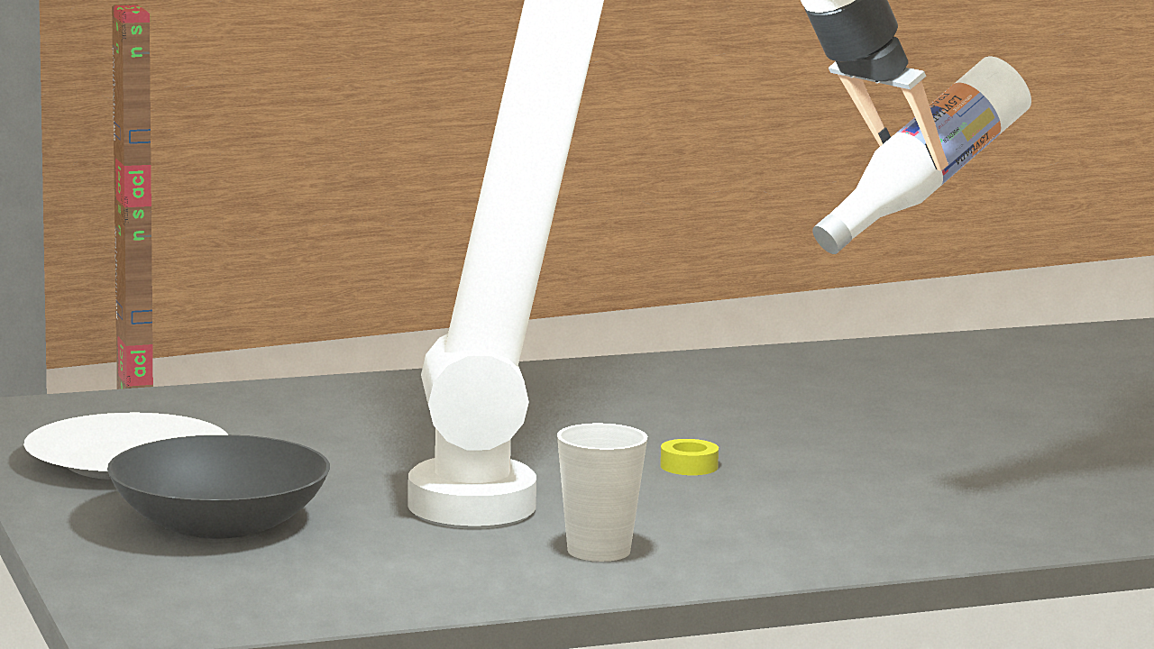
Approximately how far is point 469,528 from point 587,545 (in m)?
0.128

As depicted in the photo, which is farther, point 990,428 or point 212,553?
point 990,428

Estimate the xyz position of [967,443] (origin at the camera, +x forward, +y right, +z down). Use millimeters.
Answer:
(2855, 375, 114)

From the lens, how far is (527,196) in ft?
8.258

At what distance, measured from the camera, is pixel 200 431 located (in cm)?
277.2

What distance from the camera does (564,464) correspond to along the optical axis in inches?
97.56

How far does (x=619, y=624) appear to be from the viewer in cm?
238.1

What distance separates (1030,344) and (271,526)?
1036 millimetres

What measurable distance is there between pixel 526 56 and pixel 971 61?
16.048ft

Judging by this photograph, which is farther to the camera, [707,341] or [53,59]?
[707,341]

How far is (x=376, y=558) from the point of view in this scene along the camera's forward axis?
248.3 cm

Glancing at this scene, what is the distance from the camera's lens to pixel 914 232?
730.6 cm

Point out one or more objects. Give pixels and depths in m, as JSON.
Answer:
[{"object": "plate", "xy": [107, 438], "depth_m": 2.774}]

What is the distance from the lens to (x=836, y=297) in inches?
281.47

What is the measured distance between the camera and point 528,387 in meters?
3.006

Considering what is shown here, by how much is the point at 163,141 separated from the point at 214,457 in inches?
149.01

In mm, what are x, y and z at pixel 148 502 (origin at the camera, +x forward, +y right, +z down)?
(2479, -357, 148)

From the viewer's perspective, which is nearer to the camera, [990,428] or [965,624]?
[990,428]
